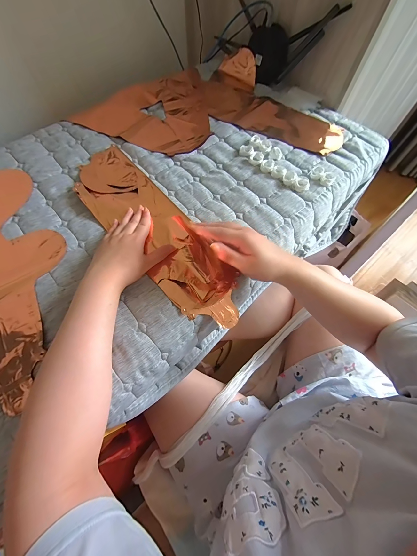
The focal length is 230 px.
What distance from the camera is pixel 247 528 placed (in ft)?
0.725

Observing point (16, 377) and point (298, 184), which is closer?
point (16, 377)

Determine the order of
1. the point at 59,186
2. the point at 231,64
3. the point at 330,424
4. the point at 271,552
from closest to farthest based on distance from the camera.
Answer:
the point at 271,552, the point at 330,424, the point at 59,186, the point at 231,64

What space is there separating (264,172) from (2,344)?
549 mm

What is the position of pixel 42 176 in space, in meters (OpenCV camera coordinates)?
(-0.345, -0.209, 0.467)

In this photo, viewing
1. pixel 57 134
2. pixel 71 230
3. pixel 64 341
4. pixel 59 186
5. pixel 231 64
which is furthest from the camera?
pixel 231 64

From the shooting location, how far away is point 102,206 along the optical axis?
428 mm

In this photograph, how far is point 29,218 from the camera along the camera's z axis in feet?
1.400

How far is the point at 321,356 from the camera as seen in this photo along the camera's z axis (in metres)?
0.513

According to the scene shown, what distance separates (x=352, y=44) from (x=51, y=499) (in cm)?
88.4

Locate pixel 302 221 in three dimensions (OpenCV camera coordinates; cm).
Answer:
(18.5, -11.0, 44.1)

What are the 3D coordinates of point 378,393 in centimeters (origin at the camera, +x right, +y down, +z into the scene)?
(35.0, 23.7, 46.5)

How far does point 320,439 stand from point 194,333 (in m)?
0.218

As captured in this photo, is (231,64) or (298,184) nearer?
(298,184)

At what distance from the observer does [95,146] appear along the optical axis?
50.8 cm

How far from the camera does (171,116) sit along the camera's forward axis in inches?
21.91

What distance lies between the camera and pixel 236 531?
0.735ft

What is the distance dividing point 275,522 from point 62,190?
1.979ft

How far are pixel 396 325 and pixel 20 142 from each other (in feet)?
2.668

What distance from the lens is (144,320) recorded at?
1.139 ft

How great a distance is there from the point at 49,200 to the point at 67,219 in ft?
0.214

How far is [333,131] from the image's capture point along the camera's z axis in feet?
1.825

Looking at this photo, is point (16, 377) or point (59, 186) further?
point (59, 186)
